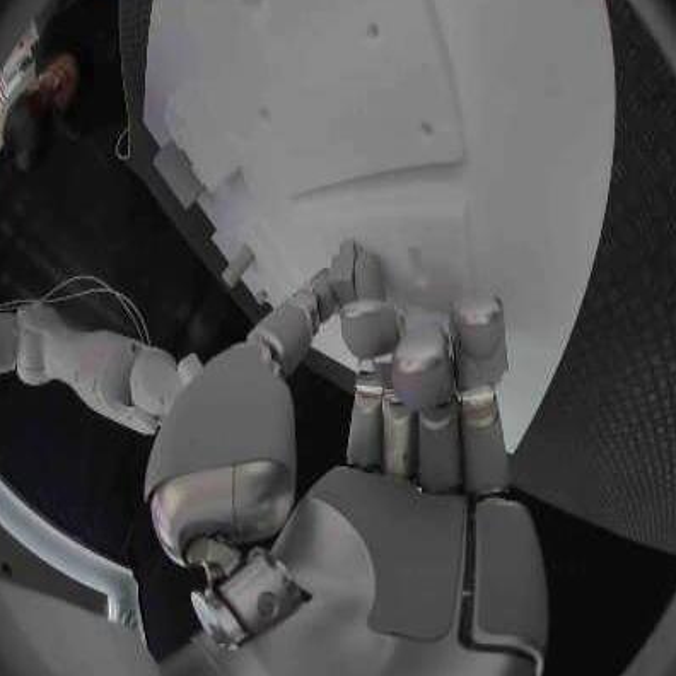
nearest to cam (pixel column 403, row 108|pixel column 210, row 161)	pixel column 403, row 108
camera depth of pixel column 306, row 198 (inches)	5.4
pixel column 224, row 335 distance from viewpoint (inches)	25.7
